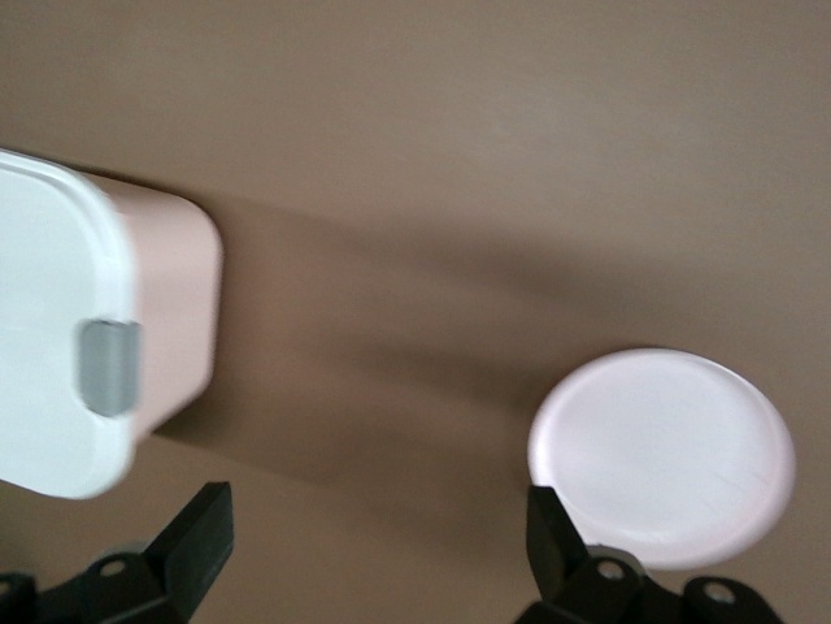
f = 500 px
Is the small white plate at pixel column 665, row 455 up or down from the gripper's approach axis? Down.
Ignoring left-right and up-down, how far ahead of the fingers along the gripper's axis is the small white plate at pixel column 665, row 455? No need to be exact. 0.23 m.
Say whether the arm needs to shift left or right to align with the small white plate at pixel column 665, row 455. Right.
